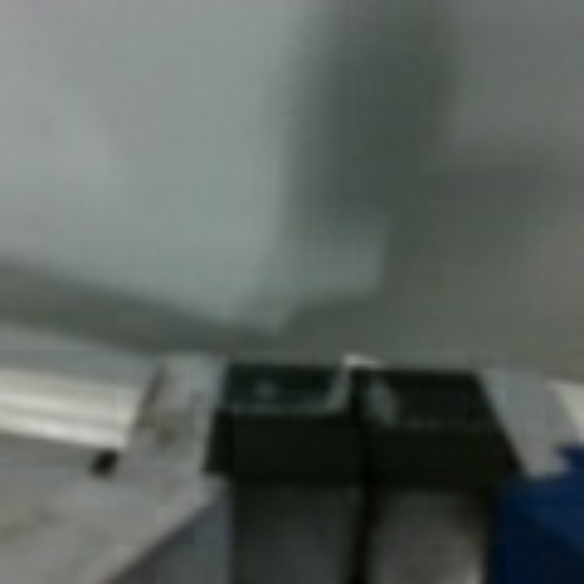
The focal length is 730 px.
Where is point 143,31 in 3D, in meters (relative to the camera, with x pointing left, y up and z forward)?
(0.016, 0.027, 0.071)

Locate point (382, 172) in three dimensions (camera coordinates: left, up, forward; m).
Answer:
(-0.007, 0.015, 0.076)

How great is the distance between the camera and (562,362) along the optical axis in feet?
0.273

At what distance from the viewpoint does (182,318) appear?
0.083 m

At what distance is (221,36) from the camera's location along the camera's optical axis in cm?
7.1

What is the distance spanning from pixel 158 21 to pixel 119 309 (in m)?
0.030

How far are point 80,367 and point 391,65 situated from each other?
47mm

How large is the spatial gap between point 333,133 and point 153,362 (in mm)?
33

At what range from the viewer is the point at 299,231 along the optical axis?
0.258ft

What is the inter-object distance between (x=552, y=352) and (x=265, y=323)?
0.032 meters

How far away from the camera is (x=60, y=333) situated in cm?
8.3

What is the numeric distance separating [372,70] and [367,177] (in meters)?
0.010

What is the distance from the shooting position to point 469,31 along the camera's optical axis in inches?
2.79

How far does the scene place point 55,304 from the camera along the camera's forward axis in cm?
8.2

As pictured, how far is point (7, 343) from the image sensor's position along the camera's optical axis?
83mm

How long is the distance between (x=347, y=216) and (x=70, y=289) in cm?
3.1

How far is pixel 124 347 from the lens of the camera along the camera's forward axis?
8.4 centimetres

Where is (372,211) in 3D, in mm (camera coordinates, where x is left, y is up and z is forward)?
(-6, 11, 78)
